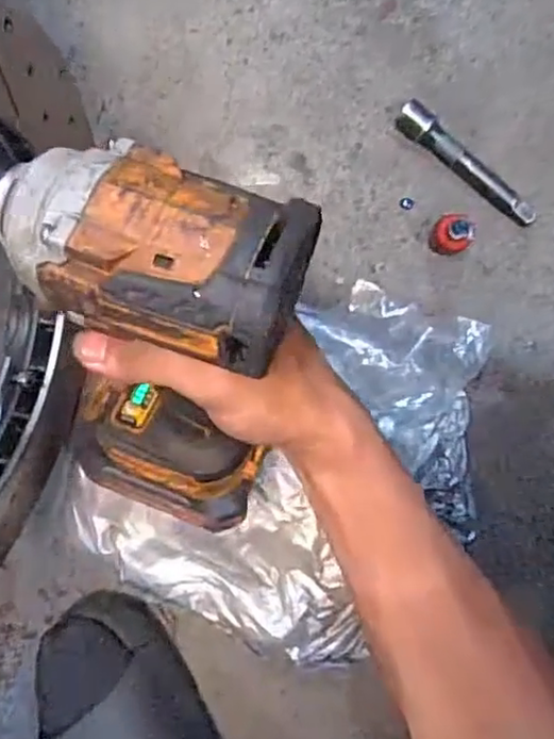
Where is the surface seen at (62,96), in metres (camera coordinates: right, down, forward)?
(-0.134, -0.170, 0.402)

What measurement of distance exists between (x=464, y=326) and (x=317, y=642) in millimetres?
240

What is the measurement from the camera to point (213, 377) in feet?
0.920

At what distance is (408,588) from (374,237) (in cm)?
27.8

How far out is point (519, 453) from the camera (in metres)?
0.523

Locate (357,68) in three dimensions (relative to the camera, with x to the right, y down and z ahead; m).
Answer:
(0.062, -0.229, 0.502)

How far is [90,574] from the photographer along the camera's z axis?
0.571m

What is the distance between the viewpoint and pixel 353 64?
501 mm

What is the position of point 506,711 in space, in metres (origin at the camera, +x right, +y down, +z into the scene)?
(0.102, 0.152, 0.319)

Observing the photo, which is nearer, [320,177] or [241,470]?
[241,470]

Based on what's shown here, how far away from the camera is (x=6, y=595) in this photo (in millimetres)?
571

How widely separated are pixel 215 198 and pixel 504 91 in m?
0.342

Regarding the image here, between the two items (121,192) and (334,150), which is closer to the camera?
(121,192)

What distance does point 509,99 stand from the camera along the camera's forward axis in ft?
1.605

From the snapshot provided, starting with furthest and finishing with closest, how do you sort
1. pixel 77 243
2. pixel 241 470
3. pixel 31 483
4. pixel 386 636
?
pixel 31 483
pixel 241 470
pixel 386 636
pixel 77 243

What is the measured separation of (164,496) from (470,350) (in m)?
0.221

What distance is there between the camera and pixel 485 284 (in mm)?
505

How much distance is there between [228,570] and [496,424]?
23.0 centimetres

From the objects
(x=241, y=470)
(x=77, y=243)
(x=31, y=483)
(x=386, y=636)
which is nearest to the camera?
(x=77, y=243)

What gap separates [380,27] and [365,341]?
243 millimetres

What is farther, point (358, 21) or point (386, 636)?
point (358, 21)

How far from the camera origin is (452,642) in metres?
0.319

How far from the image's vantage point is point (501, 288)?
19.86 inches
